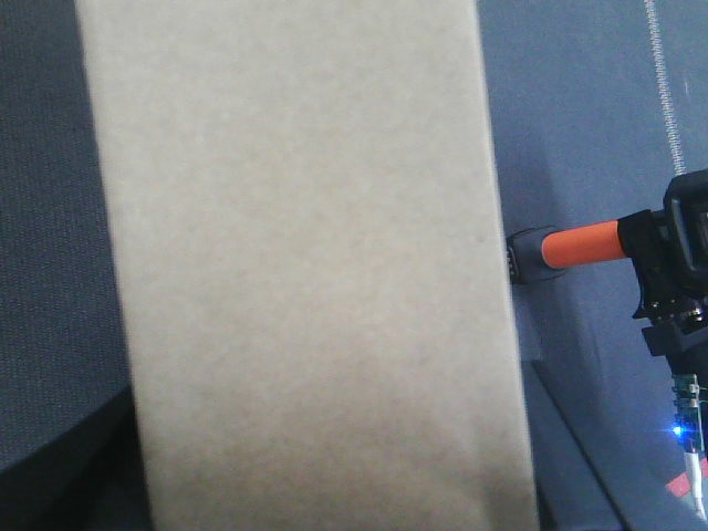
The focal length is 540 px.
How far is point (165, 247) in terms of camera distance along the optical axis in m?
0.070

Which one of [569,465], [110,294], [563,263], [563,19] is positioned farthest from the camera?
[563,19]

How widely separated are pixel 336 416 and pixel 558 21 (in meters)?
0.636

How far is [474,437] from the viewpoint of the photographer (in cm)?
7.0

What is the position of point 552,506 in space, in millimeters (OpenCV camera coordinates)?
(25, 31, 65)

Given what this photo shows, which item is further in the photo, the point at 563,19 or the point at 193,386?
the point at 563,19

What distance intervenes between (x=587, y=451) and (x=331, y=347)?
36 mm

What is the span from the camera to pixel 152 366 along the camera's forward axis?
0.070m

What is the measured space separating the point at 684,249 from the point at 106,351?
0.369m

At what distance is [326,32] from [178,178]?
26 mm

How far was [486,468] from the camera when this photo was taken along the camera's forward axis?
2.76 inches

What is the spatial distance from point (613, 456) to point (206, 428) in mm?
52

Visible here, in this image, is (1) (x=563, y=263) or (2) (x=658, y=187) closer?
(1) (x=563, y=263)

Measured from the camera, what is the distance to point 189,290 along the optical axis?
0.070 m

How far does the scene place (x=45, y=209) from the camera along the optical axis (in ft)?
0.928

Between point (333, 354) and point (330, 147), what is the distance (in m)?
0.027

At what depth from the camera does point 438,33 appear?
0.229 feet

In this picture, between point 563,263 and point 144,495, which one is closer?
point 144,495

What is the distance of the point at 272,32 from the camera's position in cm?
6.9

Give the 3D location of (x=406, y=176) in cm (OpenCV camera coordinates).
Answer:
(0.9, -0.9, 7.1)

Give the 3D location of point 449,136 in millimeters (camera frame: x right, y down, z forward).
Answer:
(14, -14, 71)

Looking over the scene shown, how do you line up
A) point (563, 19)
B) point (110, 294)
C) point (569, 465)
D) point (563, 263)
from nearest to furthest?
point (569, 465)
point (110, 294)
point (563, 263)
point (563, 19)

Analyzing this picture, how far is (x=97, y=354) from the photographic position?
287mm
